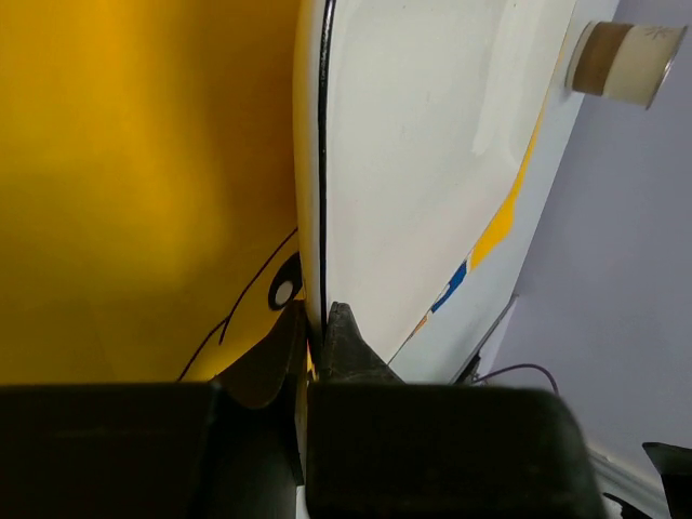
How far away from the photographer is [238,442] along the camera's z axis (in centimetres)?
4.8

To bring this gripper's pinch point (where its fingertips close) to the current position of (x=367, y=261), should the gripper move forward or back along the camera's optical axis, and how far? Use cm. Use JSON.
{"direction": "forward", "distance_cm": 3.5}

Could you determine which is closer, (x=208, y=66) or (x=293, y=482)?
(x=293, y=482)

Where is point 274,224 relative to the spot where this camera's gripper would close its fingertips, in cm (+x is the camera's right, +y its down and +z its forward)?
(-1.9, -3.1, 1.0)

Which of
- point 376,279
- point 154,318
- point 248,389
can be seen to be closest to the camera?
point 248,389

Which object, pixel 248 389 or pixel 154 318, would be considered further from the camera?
pixel 154 318

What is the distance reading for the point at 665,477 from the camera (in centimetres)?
41.2

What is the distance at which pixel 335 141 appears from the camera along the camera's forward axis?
133mm

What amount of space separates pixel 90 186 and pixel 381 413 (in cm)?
9.5

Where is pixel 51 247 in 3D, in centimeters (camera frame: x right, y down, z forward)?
(-6.7, -0.4, 9.8)

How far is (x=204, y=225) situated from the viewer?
0.132 metres

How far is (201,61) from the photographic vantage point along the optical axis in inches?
4.27

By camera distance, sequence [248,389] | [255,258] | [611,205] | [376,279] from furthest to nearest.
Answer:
[611,205] → [376,279] → [255,258] → [248,389]

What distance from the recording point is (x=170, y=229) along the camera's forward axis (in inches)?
4.81

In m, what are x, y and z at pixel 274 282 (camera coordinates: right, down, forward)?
(-0.026, 0.008, 0.175)

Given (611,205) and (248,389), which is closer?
(248,389)

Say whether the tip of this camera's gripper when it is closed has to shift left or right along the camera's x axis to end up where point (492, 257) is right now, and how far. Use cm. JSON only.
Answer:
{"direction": "right", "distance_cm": 19.2}

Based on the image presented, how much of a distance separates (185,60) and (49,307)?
7.0 centimetres

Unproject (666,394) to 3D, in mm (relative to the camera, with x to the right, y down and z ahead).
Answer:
(580, 230, 740)

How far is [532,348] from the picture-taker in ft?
2.853

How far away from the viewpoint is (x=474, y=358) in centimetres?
68.7

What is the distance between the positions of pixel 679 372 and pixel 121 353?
0.883 meters

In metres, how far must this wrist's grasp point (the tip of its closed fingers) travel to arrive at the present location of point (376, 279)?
0.054

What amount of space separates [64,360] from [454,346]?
1.620 feet

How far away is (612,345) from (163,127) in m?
0.868

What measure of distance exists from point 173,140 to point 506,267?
586 millimetres

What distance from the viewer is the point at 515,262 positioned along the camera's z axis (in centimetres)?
66.0
